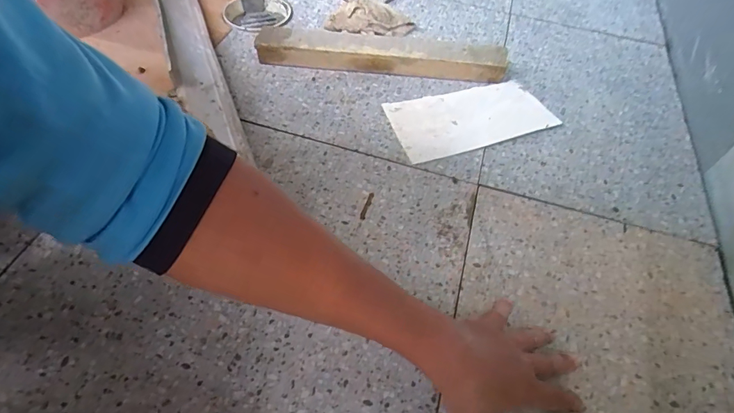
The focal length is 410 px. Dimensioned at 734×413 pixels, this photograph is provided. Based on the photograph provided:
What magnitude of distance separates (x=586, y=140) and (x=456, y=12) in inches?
15.66

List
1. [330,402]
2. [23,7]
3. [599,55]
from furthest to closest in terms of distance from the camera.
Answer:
[599,55]
[330,402]
[23,7]

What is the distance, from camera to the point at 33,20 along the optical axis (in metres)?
0.189

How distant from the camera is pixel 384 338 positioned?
11.96 inches

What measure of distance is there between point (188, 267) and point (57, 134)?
104 mm

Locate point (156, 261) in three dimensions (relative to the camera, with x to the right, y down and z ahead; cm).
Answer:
(-13.4, 3.5, 26.0)

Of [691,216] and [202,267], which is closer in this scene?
[202,267]

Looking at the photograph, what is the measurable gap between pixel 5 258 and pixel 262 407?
1.142ft

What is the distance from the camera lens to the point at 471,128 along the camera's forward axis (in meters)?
0.631

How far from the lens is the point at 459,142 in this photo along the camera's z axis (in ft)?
2.024

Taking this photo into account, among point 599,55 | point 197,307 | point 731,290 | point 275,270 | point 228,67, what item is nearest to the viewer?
point 275,270

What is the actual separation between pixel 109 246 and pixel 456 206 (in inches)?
16.38

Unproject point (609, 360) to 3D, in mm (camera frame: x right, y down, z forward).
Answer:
(263, 167, 441)

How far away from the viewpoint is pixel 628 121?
0.684 m

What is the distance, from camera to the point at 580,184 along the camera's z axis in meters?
0.589

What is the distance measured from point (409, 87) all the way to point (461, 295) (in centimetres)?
37.4

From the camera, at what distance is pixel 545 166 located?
23.81 inches

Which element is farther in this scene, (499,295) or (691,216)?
(691,216)

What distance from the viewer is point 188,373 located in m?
0.408

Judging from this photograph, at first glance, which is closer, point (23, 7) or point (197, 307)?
point (23, 7)

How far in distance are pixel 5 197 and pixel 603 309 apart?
1.778 ft

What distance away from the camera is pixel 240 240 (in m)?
0.252

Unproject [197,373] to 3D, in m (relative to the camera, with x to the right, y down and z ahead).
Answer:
(-0.170, 0.167, 0.409)
